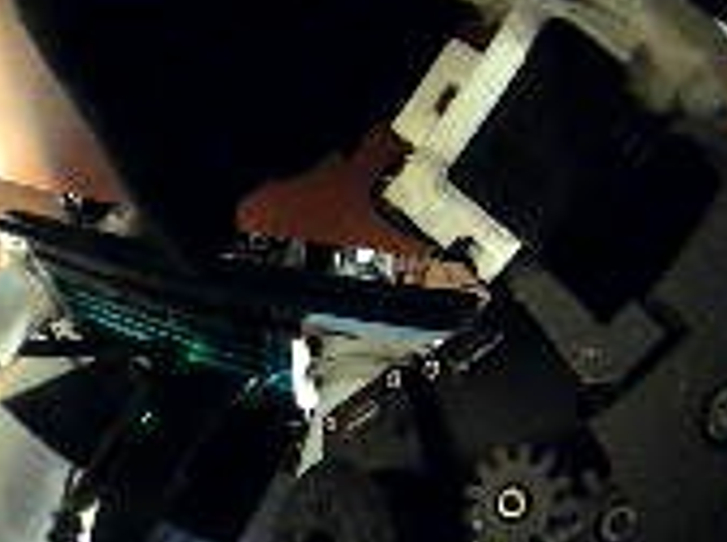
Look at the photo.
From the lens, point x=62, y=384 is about 13.7 in away.
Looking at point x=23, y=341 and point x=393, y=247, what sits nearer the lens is point x=393, y=247.
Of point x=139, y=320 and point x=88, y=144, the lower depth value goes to point x=88, y=144.
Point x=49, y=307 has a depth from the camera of 12.2 in.
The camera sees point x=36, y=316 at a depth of 11.5 in.
